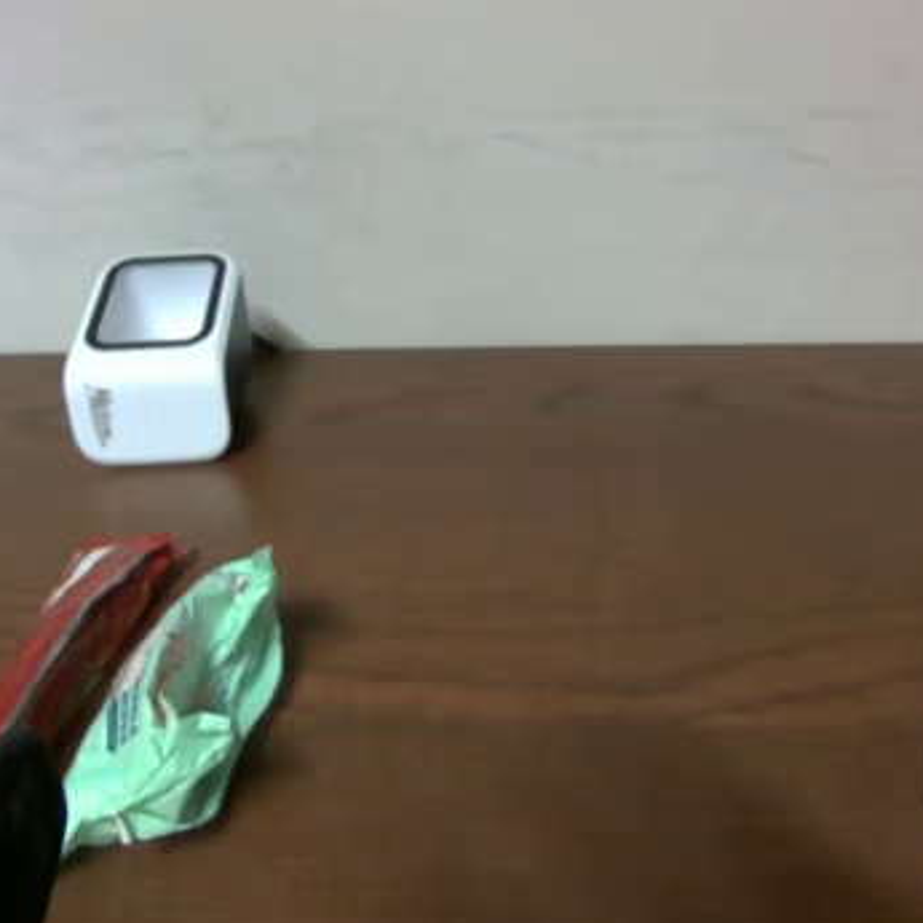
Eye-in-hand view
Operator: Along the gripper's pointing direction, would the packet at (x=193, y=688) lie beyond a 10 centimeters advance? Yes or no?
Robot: Yes
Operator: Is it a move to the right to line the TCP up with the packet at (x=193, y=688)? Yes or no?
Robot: No
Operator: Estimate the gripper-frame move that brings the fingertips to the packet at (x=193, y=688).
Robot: Left by 9.6 centimeters, down by 11.3 centimeters, forward by 16.0 centimeters
